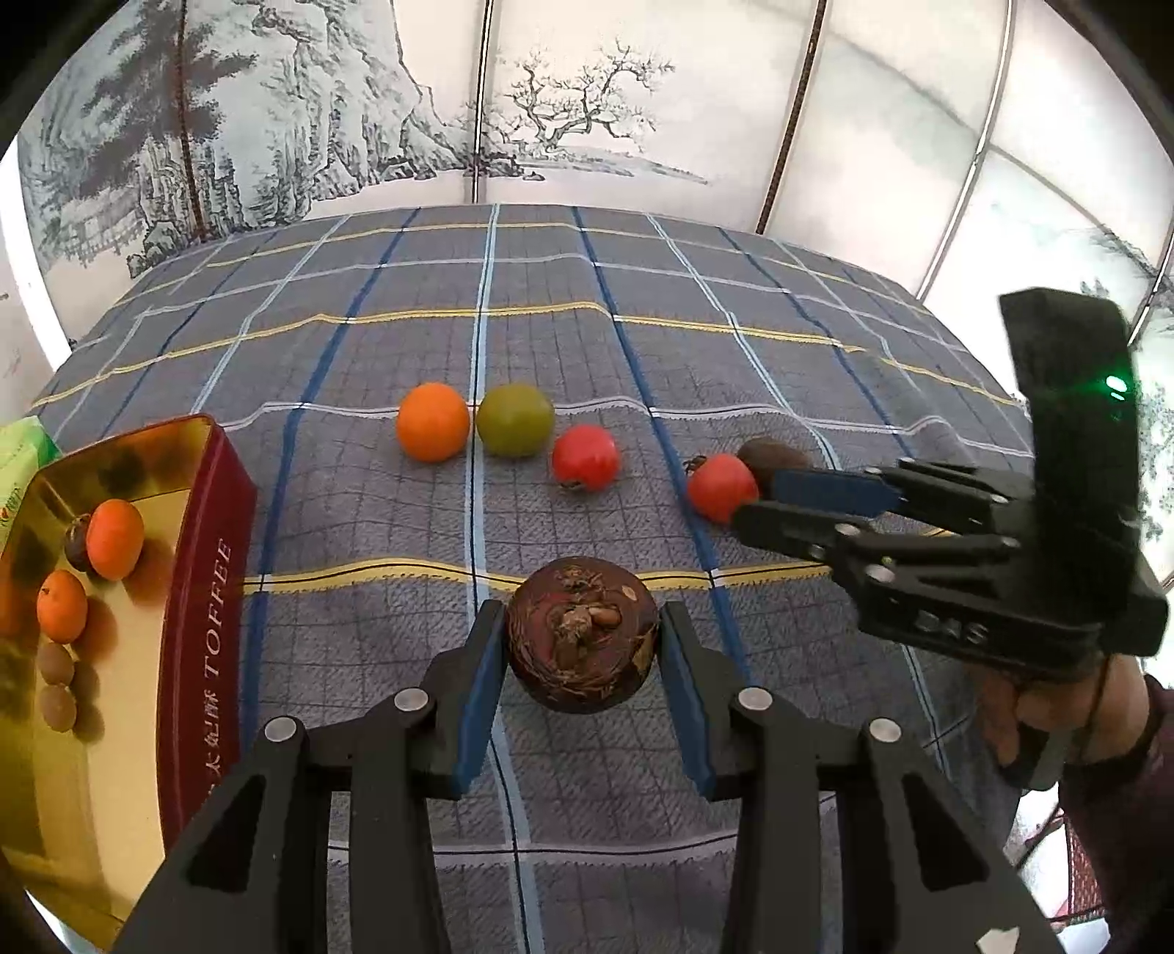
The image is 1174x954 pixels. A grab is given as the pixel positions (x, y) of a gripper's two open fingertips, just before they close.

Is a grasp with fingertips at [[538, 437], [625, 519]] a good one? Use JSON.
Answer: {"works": false, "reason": "blocked"}

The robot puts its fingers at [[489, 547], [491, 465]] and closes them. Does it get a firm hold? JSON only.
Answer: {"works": false, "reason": "misses"}

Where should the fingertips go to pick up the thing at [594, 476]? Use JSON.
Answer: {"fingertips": [[590, 420], [602, 536]]}

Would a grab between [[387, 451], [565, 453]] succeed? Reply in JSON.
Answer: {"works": false, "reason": "blocked"}

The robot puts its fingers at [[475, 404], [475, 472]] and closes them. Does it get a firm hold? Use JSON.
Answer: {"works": true}

